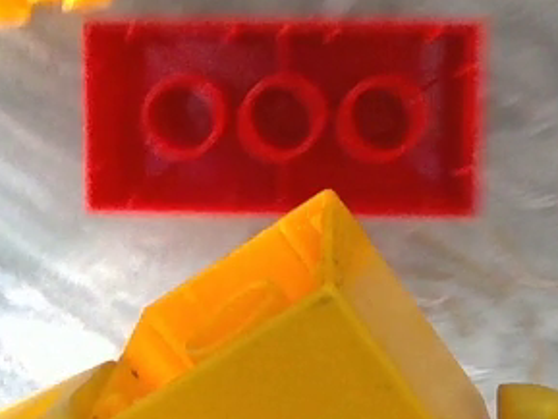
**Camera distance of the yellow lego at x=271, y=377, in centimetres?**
7.6

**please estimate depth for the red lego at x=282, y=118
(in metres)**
0.122

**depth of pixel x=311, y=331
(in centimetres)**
7.5

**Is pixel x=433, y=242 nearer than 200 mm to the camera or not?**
yes

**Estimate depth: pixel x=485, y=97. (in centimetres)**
13.9

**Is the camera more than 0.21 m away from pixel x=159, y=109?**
no

